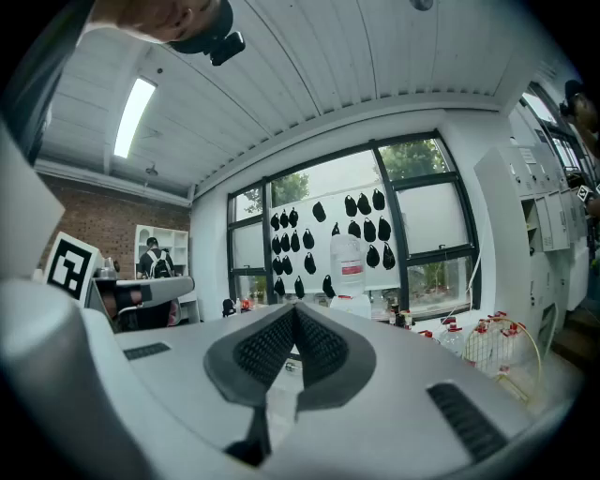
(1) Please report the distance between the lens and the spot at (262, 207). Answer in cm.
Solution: about 209.8cm
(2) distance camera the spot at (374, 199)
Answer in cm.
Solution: about 148.9cm
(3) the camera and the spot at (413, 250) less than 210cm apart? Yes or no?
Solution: yes
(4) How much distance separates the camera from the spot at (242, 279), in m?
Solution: about 2.272m
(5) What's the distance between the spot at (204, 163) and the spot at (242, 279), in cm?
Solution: about 207.6cm
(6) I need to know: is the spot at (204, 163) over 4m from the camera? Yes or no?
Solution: no
